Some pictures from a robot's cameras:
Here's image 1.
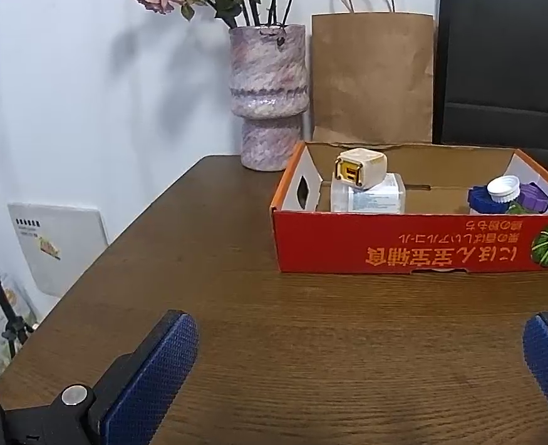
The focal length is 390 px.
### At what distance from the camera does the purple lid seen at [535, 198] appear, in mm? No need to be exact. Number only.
382

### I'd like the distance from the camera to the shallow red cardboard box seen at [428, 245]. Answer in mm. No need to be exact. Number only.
338

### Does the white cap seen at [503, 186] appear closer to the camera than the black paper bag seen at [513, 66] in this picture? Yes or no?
Yes

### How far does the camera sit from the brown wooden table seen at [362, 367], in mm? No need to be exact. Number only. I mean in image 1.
269

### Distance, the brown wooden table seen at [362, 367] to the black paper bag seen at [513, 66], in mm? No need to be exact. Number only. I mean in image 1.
492

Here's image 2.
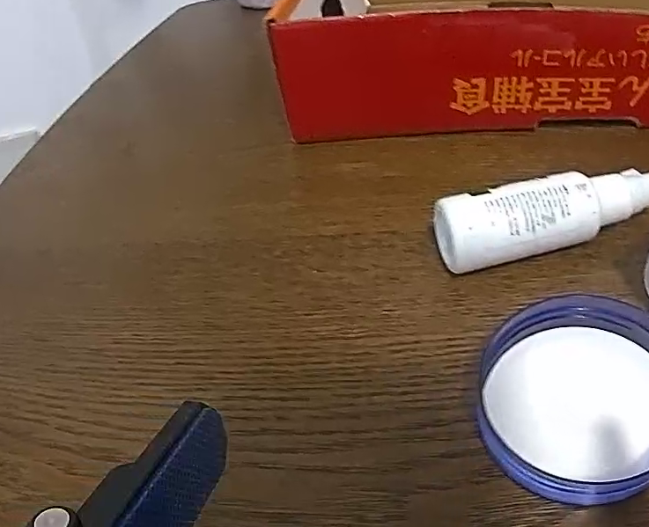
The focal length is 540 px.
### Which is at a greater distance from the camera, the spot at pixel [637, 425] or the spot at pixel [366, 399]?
spot at pixel [366, 399]

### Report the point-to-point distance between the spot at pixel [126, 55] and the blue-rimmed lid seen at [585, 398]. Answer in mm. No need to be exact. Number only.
500

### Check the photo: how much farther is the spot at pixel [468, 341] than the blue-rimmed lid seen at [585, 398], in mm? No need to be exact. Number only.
29

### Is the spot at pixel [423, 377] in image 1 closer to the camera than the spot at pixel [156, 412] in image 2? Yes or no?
No

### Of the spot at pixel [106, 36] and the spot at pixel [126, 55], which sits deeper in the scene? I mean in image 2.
spot at pixel [106, 36]

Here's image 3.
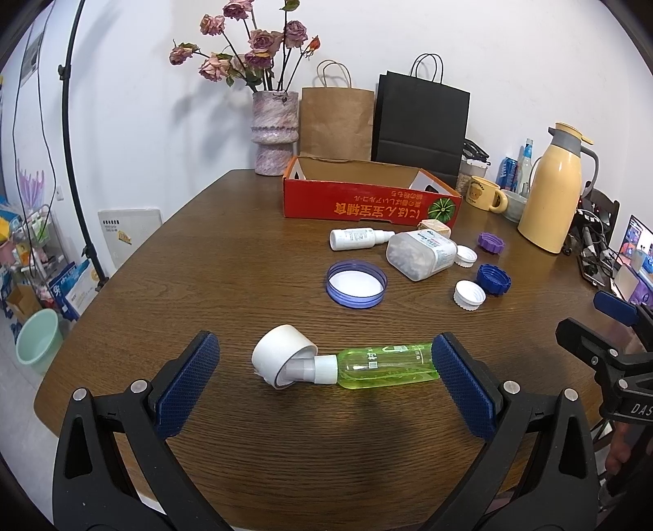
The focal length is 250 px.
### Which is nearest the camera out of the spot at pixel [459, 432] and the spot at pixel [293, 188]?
spot at pixel [459, 432]

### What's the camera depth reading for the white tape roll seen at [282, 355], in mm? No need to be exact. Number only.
155

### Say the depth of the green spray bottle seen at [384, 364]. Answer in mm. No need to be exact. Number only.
166

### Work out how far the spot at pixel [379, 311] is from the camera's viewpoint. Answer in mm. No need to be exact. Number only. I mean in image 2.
194

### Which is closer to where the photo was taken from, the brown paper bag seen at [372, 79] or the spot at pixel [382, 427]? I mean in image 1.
spot at pixel [382, 427]

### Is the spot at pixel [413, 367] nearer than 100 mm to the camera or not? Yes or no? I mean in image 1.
No

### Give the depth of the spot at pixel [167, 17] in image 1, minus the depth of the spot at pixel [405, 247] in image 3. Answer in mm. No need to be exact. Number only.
367

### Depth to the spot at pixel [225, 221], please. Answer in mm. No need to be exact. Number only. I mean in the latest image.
407

